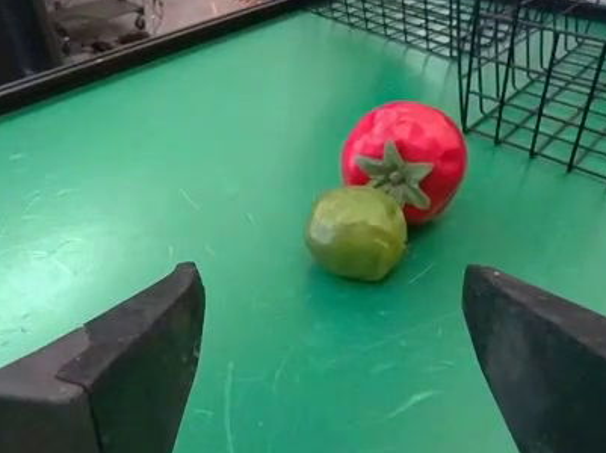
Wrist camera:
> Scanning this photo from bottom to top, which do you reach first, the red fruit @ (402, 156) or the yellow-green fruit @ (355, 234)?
The yellow-green fruit
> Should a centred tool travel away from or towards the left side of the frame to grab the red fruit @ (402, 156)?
Away from
